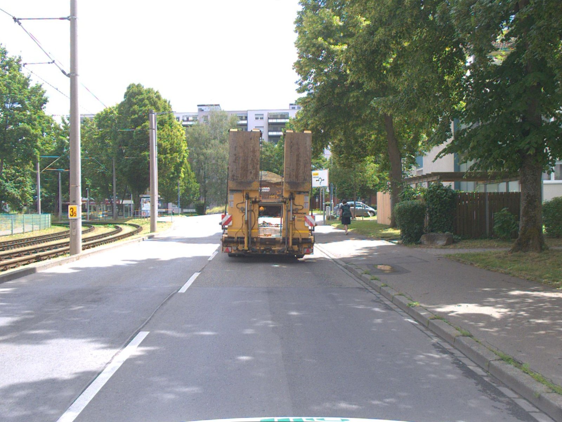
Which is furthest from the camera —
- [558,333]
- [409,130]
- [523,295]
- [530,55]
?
[409,130]

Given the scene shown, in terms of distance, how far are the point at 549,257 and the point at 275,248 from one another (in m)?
6.64

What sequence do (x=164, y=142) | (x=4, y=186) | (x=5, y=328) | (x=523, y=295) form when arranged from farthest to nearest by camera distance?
1. (x=164, y=142)
2. (x=4, y=186)
3. (x=523, y=295)
4. (x=5, y=328)

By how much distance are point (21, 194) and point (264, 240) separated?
46.6m

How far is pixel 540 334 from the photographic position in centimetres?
651

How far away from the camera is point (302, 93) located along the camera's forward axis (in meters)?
25.9

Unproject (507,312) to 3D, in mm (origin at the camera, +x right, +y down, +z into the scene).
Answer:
(3088, 1321, 7786)

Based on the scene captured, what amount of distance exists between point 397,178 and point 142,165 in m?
37.7

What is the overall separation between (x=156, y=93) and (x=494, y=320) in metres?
63.2

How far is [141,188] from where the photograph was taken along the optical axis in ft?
212

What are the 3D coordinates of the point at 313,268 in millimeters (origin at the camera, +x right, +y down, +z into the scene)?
(826, 1406, 14523)

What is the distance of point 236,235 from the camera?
1503 cm

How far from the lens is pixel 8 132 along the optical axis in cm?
4661

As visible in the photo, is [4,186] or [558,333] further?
[4,186]

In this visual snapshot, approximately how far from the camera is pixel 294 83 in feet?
87.1

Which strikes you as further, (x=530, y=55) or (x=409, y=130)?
(x=409, y=130)

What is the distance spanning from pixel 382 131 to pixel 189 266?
14711 mm

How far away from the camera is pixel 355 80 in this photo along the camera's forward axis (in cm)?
1321

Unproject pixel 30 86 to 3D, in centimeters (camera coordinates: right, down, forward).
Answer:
(-2153, -1019, 4839)

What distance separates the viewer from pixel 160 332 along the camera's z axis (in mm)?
6897

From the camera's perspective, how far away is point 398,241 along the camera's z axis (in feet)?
69.3

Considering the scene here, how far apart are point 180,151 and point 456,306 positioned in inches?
2274

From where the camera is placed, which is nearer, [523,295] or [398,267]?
[523,295]
